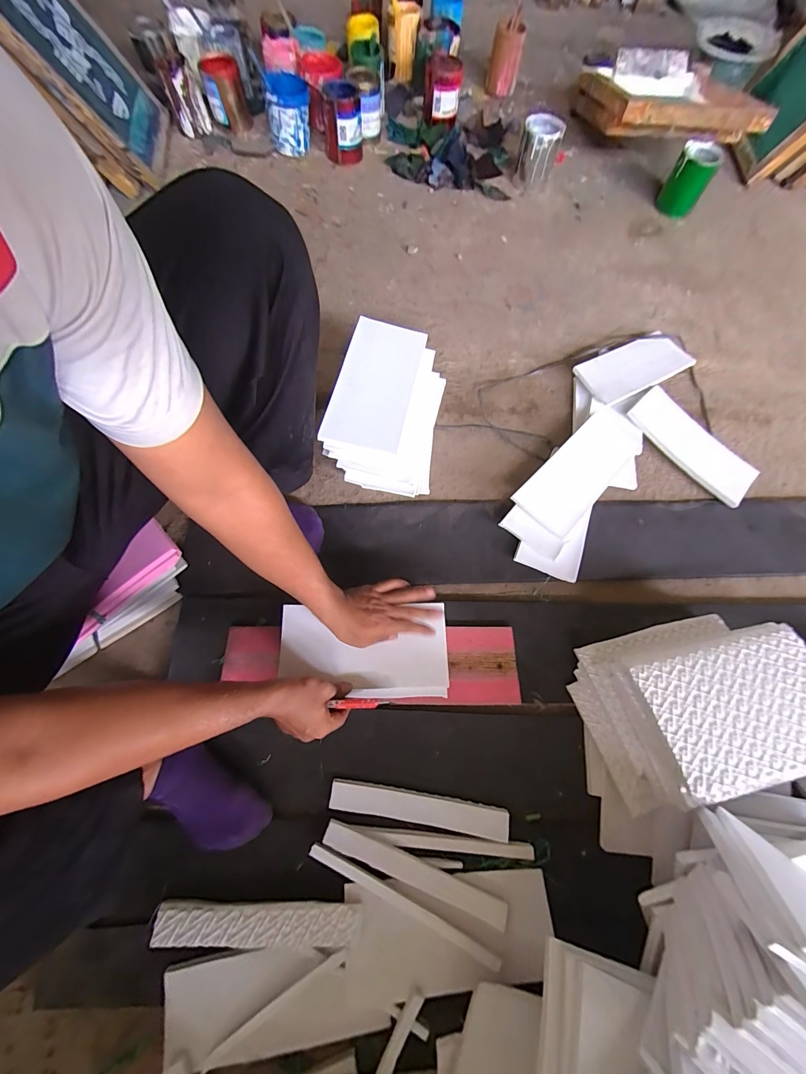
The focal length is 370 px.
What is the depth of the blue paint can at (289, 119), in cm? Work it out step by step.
Opposite edges: (286, 72), (289, 157)
Physical size ~ 24.4 cm
Size in the image = sqrt((289 - 286)**2 + (157 - 72)**2) = 85 px
Distance from the camera = focal length * physical size / size in the image = 370 * 24.4 / 85 = 106.2 cm
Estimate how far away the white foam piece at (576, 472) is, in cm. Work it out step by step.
Opposite edges: (624, 417), (534, 520)
Physical size ~ 27.3 cm
Size in the image = sqrt((624 - 534)**2 + (520 - 417)**2) = 137 px
Distance from the camera = focal length * physical size / size in the image = 370 * 27.3 / 137 = 73.7 cm
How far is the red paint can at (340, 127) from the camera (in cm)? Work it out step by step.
Opposite edges: (340, 80), (345, 165)
Physical size ~ 24.3 cm
Size in the image = sqrt((345 - 340)**2 + (165 - 80)**2) = 85 px
Distance from the camera = focal length * physical size / size in the image = 370 * 24.3 / 85 = 105.8 cm
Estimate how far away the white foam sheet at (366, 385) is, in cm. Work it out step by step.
Opposite edges: (390, 324), (355, 448)
Physical size ~ 24.6 cm
Size in the image = sqrt((390 - 355)**2 + (448 - 324)**2) = 129 px
Distance from the camera = focal length * physical size / size in the image = 370 * 24.6 / 129 = 70.6 cm
